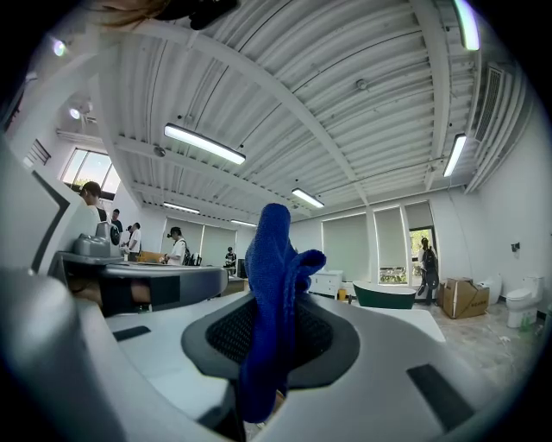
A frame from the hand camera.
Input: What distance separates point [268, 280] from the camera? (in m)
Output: 0.088 m.
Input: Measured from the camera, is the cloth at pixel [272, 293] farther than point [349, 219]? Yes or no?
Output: No.
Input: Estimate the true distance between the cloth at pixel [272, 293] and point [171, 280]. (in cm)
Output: 6.9 cm.
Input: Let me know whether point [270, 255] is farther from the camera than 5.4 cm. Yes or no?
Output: Yes.
